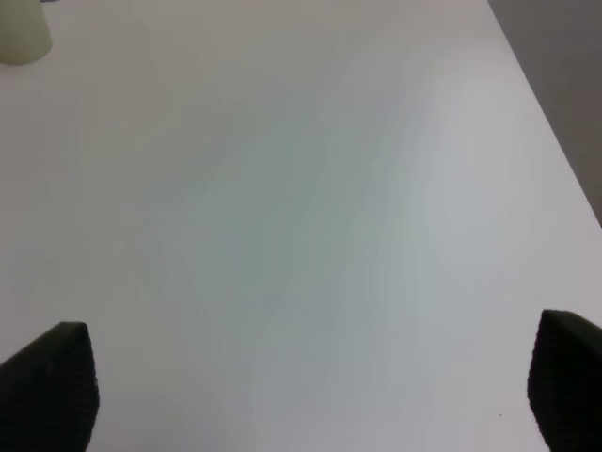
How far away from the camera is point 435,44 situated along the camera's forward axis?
55.9cm

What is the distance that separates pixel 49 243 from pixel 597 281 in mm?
380

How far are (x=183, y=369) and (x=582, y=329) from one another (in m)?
0.273

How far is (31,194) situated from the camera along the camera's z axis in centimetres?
42.8

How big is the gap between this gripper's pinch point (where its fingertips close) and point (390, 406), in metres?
0.230

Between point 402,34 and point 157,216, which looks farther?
point 402,34

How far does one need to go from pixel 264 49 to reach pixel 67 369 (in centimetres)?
49.0

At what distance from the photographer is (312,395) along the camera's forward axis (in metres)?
0.335

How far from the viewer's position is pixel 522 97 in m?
0.512

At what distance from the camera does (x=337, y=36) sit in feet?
1.853

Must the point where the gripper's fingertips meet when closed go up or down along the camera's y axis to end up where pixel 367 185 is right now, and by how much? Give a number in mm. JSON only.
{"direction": "up", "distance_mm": 65}

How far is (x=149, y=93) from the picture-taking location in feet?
1.654

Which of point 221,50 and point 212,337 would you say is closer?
point 212,337

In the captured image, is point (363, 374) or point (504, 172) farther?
point (504, 172)

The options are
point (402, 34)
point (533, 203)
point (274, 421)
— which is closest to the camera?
point (274, 421)

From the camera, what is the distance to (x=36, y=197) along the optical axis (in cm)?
42.7

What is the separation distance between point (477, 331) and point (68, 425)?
1.008 feet

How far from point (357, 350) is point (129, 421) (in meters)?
0.140

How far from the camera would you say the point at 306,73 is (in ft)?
1.729

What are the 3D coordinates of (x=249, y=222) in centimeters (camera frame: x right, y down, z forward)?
(-3.6, -0.5, 41.5)

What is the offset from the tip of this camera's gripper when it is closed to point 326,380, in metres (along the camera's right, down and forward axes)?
(0.012, 0.060, 0.221)

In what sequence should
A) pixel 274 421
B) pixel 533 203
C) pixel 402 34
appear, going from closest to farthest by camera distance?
pixel 274 421, pixel 533 203, pixel 402 34

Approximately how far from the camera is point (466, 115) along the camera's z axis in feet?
1.625

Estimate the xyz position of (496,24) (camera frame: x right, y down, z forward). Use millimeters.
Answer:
(201, -208, 583)

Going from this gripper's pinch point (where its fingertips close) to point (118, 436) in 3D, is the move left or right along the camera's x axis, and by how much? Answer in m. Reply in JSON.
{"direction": "left", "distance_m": 0.105}

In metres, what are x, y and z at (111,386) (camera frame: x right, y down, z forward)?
(-0.110, 0.092, 0.336)

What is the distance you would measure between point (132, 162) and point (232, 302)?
6.13 inches
